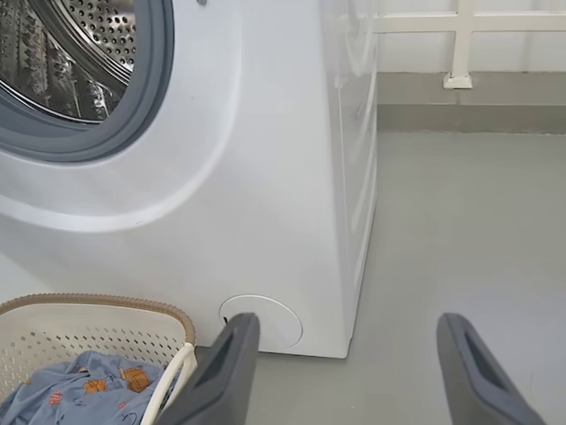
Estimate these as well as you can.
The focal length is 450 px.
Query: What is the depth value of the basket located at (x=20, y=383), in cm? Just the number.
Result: 56.3
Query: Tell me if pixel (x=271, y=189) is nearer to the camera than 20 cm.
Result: No.
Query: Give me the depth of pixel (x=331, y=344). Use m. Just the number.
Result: 0.534
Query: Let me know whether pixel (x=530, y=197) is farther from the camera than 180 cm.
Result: No.
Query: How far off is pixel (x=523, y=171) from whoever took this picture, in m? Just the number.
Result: 0.898
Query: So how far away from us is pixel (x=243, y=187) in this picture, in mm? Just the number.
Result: 434
